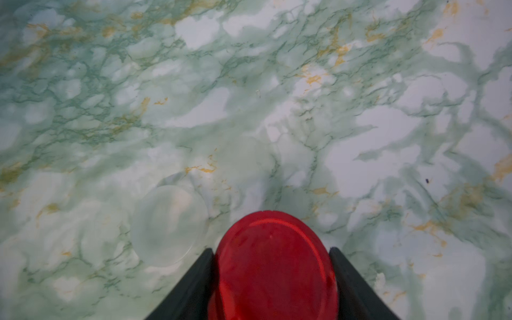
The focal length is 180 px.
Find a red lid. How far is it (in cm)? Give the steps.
Location: (276, 274)
Edges: (217, 265), (331, 265)
Size in pixels = 331 − 217 = 114 px
Real size ≈ 4.8 cm
Distance from the camera = focal length × real size / size in pixels = 180 × 4.8 / 114 = 7.6 cm
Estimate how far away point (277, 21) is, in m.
0.188
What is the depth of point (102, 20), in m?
0.202
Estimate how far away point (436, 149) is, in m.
0.149
